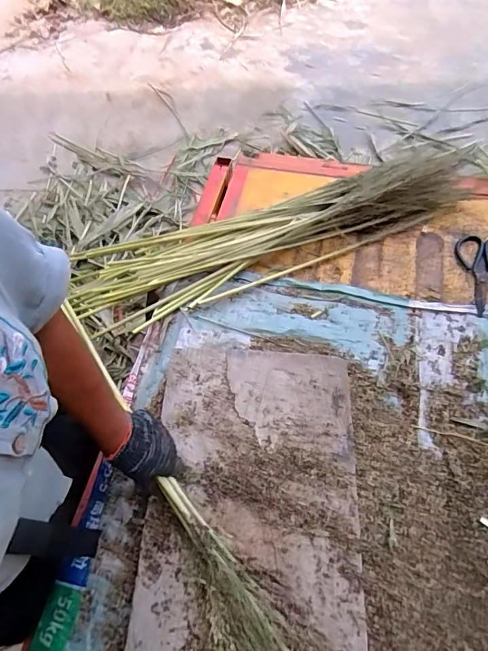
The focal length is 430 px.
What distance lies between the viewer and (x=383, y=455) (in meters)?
0.673

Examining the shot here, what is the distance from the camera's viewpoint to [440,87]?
2192 mm

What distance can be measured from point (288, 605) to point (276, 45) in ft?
8.752

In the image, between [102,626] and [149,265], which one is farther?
[149,265]

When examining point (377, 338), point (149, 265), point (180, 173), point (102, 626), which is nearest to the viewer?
point (102, 626)

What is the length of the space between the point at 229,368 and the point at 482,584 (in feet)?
1.541

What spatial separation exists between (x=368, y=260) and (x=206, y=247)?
343mm

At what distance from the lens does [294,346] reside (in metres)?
0.790

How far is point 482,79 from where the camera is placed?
216.2 cm

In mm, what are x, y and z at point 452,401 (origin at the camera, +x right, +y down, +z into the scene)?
(355, 130, 735)

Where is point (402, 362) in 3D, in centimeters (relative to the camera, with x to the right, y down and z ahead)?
(28.2, 6.6, 77.1)

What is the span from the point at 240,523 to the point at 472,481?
0.357 m

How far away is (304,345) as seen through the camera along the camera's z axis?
2.589ft

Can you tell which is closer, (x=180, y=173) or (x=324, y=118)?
(x=180, y=173)

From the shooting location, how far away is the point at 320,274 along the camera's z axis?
0.898m

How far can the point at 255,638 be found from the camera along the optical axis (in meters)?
0.523

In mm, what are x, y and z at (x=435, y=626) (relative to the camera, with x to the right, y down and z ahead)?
(253, 399, 570)

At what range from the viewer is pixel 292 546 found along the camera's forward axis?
1.949 feet

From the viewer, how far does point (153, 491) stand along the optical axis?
1.988 ft

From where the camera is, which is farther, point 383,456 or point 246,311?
point 246,311

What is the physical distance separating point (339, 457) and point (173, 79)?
7.705 feet

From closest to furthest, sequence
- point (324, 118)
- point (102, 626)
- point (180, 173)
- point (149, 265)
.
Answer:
point (102, 626), point (149, 265), point (180, 173), point (324, 118)

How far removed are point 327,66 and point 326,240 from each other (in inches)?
73.37
